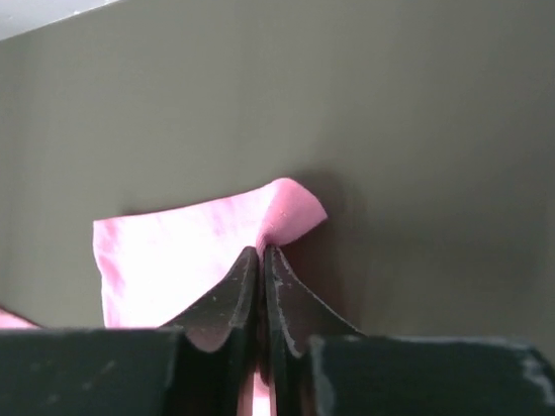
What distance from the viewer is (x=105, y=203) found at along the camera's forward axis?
0.266m

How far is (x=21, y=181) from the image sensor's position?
36.6 cm

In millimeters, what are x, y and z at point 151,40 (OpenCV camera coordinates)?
(-76, -101, 234)

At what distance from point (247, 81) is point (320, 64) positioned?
0.041 meters

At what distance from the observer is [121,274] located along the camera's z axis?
24.5 cm

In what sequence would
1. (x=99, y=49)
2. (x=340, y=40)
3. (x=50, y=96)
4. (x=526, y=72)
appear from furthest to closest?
(x=50, y=96) > (x=99, y=49) > (x=340, y=40) > (x=526, y=72)

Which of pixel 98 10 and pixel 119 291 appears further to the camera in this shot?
pixel 98 10

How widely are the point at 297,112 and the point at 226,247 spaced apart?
0.071 m

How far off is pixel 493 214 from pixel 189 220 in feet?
0.462

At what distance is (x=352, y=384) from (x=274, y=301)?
6.4cm

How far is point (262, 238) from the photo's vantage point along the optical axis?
148 mm

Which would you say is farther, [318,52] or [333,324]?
[318,52]

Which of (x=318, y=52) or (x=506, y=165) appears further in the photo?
(x=318, y=52)

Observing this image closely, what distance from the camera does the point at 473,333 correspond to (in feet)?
0.409

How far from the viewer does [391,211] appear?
141mm

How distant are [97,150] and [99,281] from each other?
9.1cm

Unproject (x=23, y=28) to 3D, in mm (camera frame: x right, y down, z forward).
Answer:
(-235, -166, 356)

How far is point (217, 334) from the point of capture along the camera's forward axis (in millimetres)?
72

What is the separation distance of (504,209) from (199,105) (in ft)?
0.491

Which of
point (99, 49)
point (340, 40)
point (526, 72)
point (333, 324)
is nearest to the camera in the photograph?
point (333, 324)

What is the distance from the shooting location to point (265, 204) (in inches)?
6.56

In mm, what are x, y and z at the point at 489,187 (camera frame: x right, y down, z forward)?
(65, -6, 122)

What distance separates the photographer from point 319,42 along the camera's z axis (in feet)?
0.523
